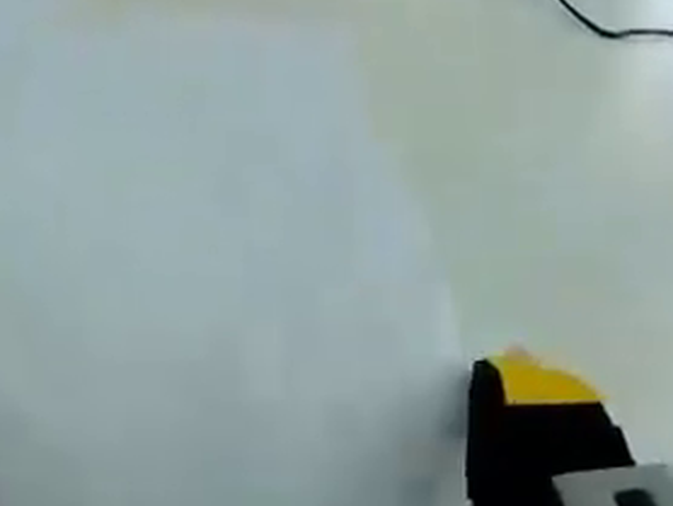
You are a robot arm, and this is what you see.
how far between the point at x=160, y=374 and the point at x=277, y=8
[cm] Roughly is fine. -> Around 24 cm
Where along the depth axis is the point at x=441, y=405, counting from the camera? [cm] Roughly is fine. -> Around 13 cm
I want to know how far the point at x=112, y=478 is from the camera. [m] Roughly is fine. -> Around 0.10 m
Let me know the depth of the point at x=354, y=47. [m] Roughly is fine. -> Around 0.26 m
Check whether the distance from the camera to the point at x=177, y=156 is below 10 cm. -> No
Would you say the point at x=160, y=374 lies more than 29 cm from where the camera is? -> No
